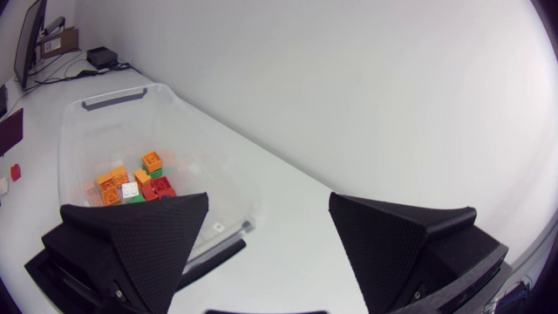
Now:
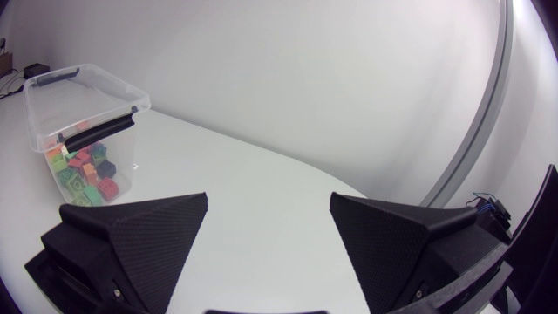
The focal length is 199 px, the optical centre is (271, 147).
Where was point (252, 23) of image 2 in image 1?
[385, 62]
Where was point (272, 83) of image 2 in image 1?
[393, 142]
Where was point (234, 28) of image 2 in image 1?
[362, 63]
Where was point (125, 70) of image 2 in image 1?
[211, 80]
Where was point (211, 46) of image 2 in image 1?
[330, 80]
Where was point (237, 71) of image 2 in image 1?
[357, 118]
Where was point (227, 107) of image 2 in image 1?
[335, 156]
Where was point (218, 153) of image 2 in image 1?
[318, 214]
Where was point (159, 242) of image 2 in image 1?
on the gripper
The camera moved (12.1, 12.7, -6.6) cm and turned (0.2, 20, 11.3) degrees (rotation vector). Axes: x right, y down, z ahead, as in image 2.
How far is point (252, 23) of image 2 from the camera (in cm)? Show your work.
In image 1: (385, 62)
Lens distortion: too large to triangulate
Depth ≈ 45.9 cm
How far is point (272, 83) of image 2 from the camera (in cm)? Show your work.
In image 1: (393, 142)
Lens distortion: too large to triangulate
Depth ≈ 53.6 cm
